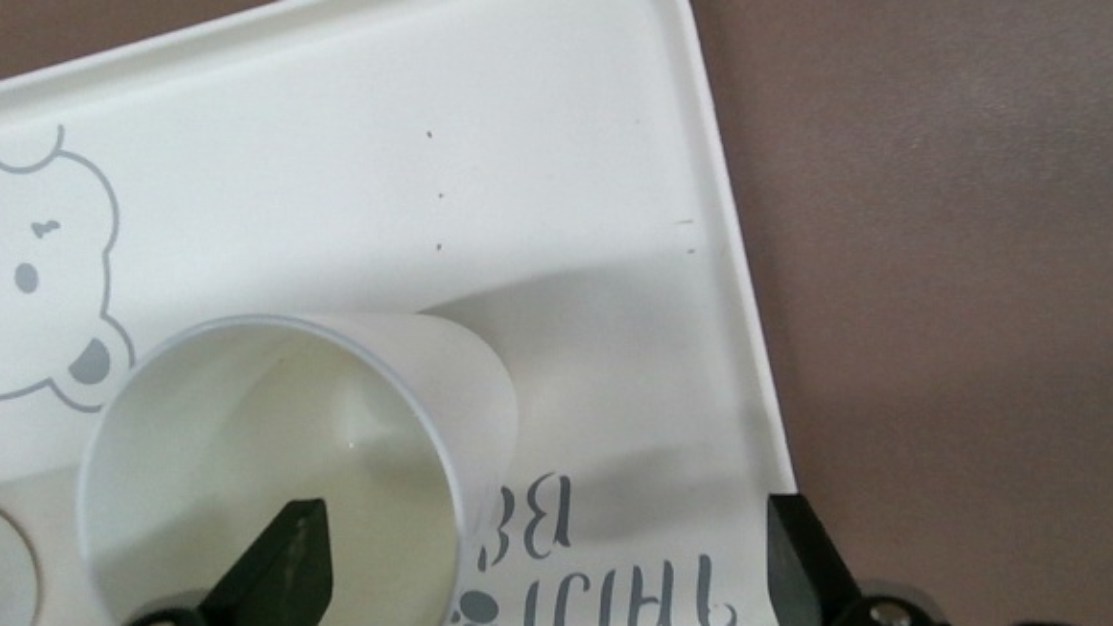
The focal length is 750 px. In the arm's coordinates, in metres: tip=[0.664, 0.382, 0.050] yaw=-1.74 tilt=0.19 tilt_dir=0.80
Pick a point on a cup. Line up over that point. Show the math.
Cup: pixel (382, 417)
Going straight down, the gripper lands at: (585, 448)
Offset right in the picture ≈ -0.059 m
Offset up in the picture ≈ 0.008 m
Picture right, in the arm's axes = (cos(yaw), sin(yaw)) = (cos(-1.74), sin(-1.74)) = (-0.168, -0.986)
Picture up, in the arm's axes = (-sin(yaw), cos(yaw)) = (0.986, -0.168)
Move = offset right × picture right + offset up × picture up = -0.059 × (-0.168, -0.986) + 0.008 × (0.986, -0.168) = (0.018, 0.057) m
New position = tip + move = (0.664, 0.382) + (0.018, 0.057) = (0.682, 0.439) m
Distance to move = √(0.018² + 0.057²) = 0.060 m
Already lined up (within 0.02 m)? 0.060 ≥ 0.02, so no
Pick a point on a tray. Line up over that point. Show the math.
Tray: pixel (467, 135)
Going straight down, the gripper lands at: (585, 448)
Offset right in the picture ≈ -0.034 m
Offset up in the picture ≈ 0.090 m
Picture right, in the arm's axes = (cos(yaw), sin(yaw)) = (cos(-1.74), sin(-1.74)) = (-0.168, -0.986)
Picture up, in the arm's axes = (-sin(yaw), cos(yaw)) = (0.986, -0.168)
Move = offset right × picture right + offset up × picture up = -0.034 × (-0.168, -0.986) + 0.090 × (0.986, -0.168) = (0.094, 0.018) m
New position = tip + move = (0.664, 0.382) + (0.094, 0.018) = (0.758, 0.400) m
Distance to move = √(0.094² + 0.018²) = 0.096 m
Already lined up (within 0.02 m)? 0.096 ≥ 0.02, so no
